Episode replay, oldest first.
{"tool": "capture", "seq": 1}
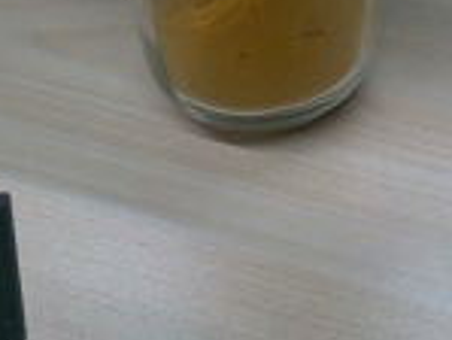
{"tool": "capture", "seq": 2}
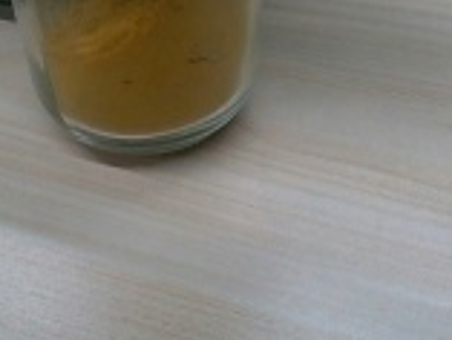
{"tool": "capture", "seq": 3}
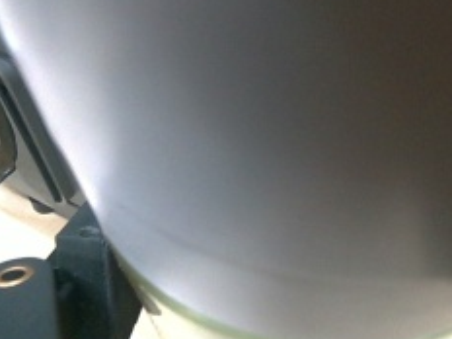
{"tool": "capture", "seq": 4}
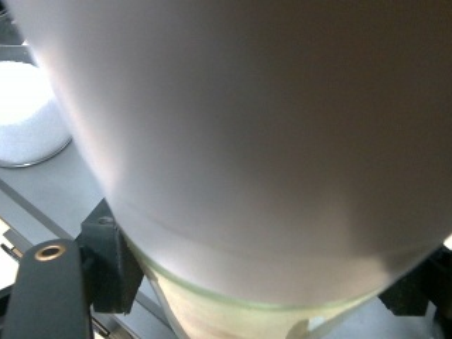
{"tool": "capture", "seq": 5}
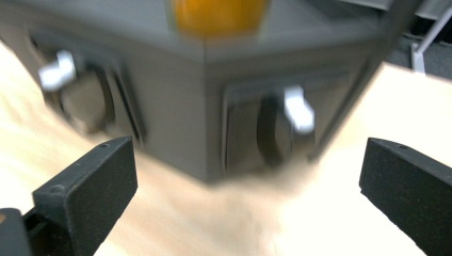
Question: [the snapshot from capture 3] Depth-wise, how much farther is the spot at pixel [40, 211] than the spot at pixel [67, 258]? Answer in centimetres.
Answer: Something like 16.6 centimeters.

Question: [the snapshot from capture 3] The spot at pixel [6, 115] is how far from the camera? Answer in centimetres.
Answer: That's 16.6 centimeters.

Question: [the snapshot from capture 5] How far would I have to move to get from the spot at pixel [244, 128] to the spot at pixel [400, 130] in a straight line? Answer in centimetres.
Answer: Close to 23.6 centimeters.

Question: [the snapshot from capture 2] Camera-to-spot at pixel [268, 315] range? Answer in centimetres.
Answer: Somewhere near 13.1 centimeters.

